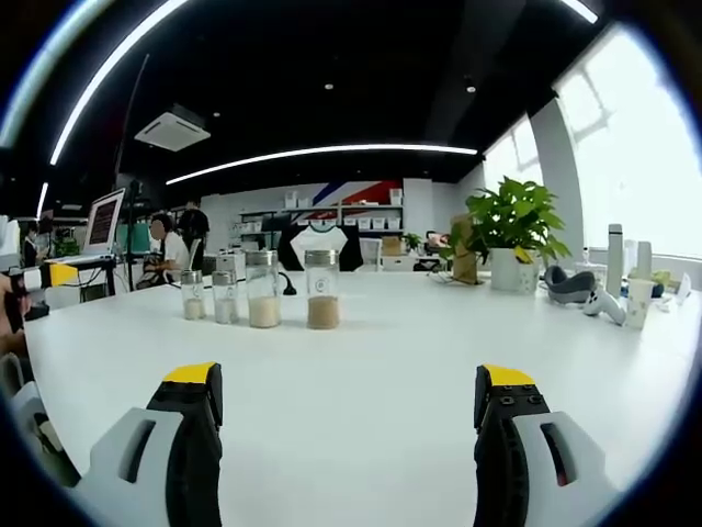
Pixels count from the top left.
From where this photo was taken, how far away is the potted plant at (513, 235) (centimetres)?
Depth: 54.8 cm.
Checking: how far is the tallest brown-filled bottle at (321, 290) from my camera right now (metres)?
Roughly 0.344 m from the viewpoint.
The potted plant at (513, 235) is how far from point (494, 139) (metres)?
roughly 3.456 m
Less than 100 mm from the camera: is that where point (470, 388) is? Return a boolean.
false
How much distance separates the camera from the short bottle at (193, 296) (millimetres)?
Close to 344 mm.
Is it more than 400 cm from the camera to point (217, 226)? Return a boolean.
true
